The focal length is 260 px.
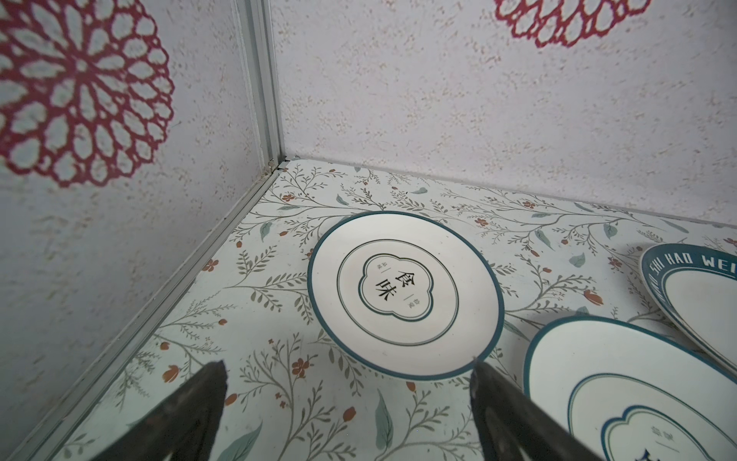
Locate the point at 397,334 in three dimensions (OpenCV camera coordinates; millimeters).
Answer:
(38, 82, 212)

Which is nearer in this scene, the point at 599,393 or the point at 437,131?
the point at 599,393

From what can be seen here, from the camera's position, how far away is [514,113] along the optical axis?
35.7cm

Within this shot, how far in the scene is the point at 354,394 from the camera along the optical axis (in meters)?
0.185

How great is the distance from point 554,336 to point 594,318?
43 millimetres

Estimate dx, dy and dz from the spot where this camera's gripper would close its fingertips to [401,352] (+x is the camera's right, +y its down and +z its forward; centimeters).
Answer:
(3.9, 4.1, 10.5)

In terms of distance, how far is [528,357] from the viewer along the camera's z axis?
0.193m

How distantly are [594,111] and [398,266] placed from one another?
332mm

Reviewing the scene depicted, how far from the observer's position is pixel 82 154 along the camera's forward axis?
0.211 m

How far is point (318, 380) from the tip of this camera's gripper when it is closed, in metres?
0.113

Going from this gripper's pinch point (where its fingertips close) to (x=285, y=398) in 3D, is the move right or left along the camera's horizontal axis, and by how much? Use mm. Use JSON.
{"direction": "left", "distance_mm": 47}

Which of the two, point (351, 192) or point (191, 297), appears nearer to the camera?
point (191, 297)

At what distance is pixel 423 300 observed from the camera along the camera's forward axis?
0.235 metres

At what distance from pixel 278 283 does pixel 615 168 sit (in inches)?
19.06

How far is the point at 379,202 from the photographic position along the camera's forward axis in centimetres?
34.9

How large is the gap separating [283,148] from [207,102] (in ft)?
0.504

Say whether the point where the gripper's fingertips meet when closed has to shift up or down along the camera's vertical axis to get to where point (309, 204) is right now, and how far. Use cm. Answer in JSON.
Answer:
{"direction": "up", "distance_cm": 8.0}

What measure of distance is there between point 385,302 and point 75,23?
31.8 cm

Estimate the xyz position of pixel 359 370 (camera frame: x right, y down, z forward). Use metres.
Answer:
(0.007, 0.102, 0.196)

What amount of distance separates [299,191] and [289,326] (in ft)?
0.632

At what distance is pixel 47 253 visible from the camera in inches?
7.87

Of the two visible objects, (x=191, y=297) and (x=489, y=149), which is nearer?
(x=191, y=297)

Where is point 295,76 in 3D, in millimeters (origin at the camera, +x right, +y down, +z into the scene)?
(-85, -219, 396)

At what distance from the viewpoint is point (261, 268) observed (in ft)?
0.863

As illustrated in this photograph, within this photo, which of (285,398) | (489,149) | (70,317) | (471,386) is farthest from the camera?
(489,149)

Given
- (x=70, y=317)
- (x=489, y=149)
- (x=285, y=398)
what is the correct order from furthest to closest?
1. (x=489, y=149)
2. (x=70, y=317)
3. (x=285, y=398)

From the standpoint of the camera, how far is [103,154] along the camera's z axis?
225 millimetres
